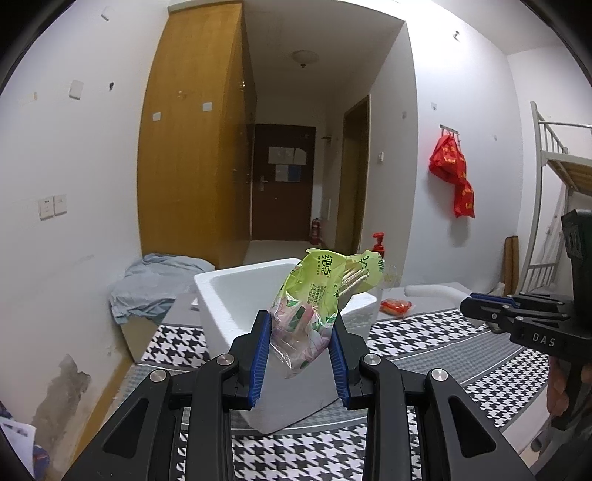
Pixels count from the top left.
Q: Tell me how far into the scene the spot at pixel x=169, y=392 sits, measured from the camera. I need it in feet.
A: ~0.2 ft
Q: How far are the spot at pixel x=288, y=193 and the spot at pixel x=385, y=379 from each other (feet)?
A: ~13.0 ft
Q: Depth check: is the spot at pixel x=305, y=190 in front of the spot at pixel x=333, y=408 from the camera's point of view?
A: no
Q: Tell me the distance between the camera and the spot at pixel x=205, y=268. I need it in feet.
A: ~4.4 ft
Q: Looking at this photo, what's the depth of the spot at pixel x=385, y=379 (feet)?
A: ~0.2 ft
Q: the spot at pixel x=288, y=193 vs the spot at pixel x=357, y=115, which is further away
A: the spot at pixel x=288, y=193
